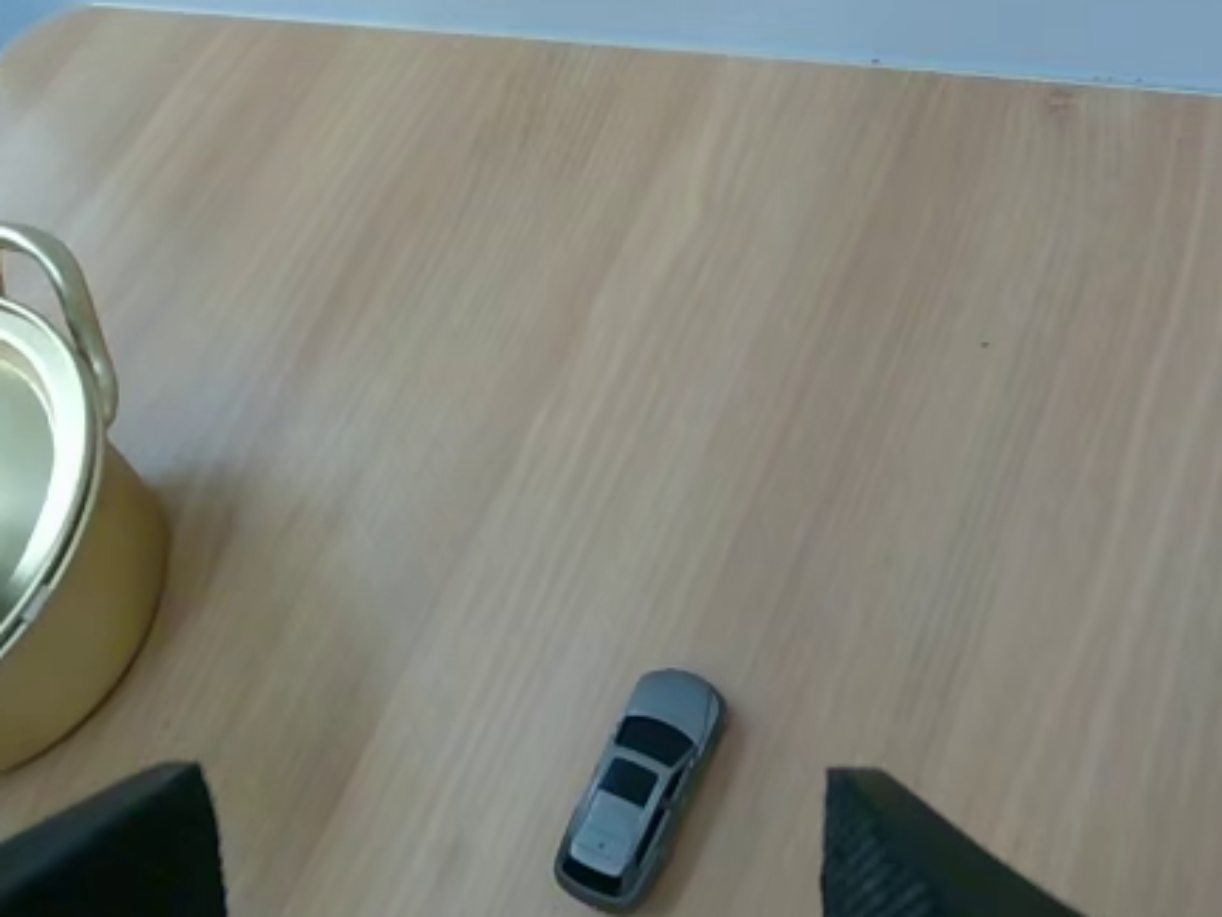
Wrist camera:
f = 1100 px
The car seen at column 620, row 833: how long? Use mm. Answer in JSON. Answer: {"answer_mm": 67}
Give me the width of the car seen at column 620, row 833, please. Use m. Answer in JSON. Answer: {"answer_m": 0.025}
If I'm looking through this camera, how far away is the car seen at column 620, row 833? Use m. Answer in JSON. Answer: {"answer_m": 0.285}
